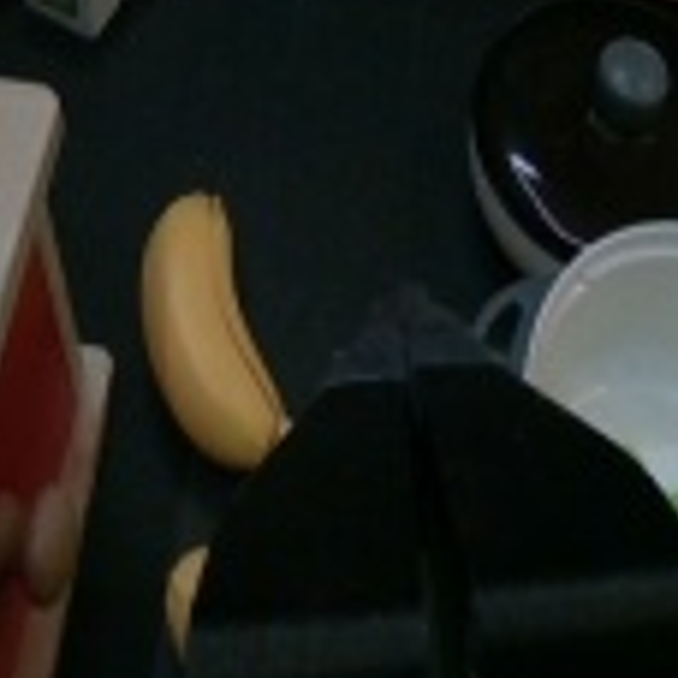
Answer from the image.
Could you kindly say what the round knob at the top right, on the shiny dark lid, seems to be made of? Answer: Plastic, by the look of it
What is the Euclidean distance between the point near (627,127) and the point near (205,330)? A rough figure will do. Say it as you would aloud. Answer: One hundred fifty-nine millimetres
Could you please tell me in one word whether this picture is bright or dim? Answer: Dim
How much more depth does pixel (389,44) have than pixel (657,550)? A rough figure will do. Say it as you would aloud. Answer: Three hundred forty-five millimetres
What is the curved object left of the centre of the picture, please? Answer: A yellow banana, possibly a toy
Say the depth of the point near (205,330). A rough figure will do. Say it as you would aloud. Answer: Three hundred eleven millimetres
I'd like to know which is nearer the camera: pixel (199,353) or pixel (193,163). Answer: Pixel (199,353)
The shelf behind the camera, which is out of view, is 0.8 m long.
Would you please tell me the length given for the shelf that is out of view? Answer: 0.8 m
